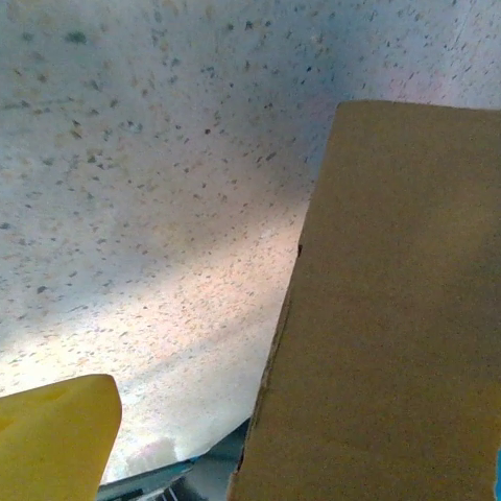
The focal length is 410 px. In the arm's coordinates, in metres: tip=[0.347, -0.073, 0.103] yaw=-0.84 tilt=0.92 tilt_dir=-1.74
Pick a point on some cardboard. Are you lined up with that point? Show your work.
Cardboard: at (381, 399)
Where the gripper would land if it went straight down: (307, 399)
Gap right in the picture ≈ 0.013 m
Gap up in the picture ≈ 0.002 m
Picture right, in the arm's axes = (cos(yaw), sin(yaw)) = (cos(-0.84), sin(-0.84)) = (0.667, -0.745)
Picture up, in the arm's axes = (-sin(yaw), cos(yaw)) = (0.745, 0.667)
Move = gap right × picture right + gap up × picture up = 0.013 × (0.667, -0.745) + 0.002 × (0.745, 0.667) = (0.010, -0.008) m
New position = tip + move = (0.347, -0.073) + (0.010, -0.008) = (0.357, -0.081) m
Length of the move = √(0.010² + (-0.008)²) = 0.013 m
Lined up (within 0.02 m)? 0.013 < 0.02, so yes
